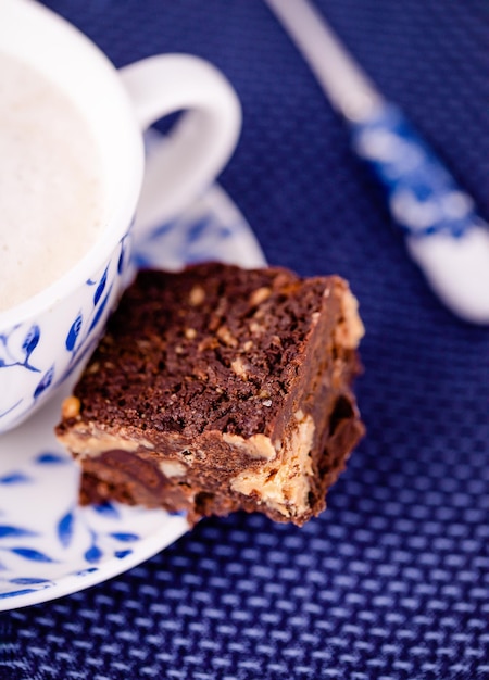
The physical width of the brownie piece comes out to 5.5 cm.
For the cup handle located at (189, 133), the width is 2.3 cm.
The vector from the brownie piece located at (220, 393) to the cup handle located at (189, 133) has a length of 8.1 cm.
